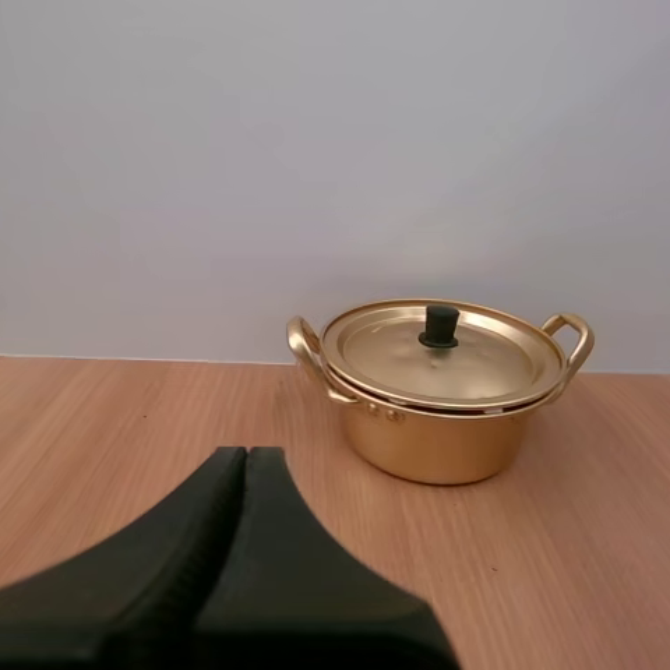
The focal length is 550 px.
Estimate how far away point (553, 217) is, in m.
0.45
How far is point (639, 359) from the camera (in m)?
0.51
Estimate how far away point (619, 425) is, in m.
0.43
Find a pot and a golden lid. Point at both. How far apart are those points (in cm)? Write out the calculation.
Pot: at (436, 383), depth ≈ 34.1 cm
Golden lid: at (443, 355), depth ≈ 36.8 cm
Difference across the image ≈ 2.0 cm
Depth difference = 36.8 - 34.1 = 2.7 cm
Distance = √(difference across the image² + depth difference²) = √(2.0² + 2.7²) = 3.4 cm
